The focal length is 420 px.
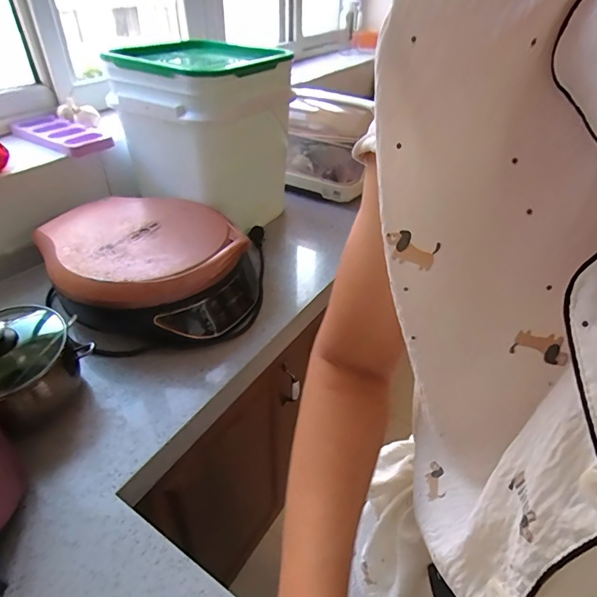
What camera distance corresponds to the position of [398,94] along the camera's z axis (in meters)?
0.19

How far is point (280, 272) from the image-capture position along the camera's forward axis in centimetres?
89.4

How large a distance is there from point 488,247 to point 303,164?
1.04 meters

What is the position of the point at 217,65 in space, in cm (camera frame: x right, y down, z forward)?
(-17.3, -49.4, 89.6)

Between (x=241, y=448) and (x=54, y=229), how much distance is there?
21.36 inches

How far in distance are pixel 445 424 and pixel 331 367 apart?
117 millimetres

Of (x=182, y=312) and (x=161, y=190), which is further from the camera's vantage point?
(x=161, y=190)

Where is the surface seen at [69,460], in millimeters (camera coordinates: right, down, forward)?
(-299, 212, 553)

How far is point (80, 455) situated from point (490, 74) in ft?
1.99

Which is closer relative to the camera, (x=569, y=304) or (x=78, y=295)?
(x=569, y=304)

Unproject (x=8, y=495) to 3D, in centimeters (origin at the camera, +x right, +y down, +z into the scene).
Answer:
(-33.5, 22.7, 48.8)

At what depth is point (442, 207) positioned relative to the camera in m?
0.20

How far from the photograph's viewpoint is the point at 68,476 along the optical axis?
1.751ft

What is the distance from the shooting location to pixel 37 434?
22.53 inches

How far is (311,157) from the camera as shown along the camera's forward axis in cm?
118.8

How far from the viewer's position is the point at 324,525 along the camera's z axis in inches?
11.46

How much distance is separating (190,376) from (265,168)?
49.9 cm

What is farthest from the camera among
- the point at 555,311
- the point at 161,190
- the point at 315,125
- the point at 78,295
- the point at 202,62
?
the point at 315,125

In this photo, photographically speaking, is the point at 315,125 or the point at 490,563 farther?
the point at 315,125

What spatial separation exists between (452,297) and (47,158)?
3.119ft

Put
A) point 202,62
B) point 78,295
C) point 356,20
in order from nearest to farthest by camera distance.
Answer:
point 78,295
point 202,62
point 356,20

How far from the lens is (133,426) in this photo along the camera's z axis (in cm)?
59.4

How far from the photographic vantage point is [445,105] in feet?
0.60
